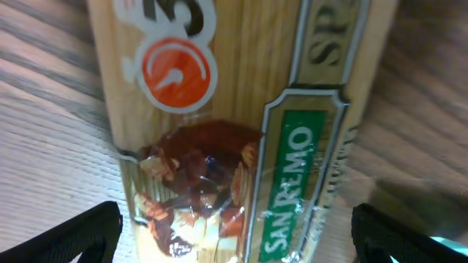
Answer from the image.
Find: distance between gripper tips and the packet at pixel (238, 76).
0.059 m.
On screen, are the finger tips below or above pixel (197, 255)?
Above.
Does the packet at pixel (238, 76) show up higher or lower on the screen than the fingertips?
Higher.
